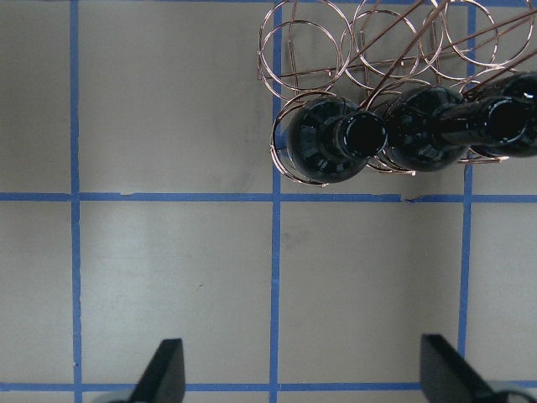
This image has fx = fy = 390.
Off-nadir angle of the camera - 4°
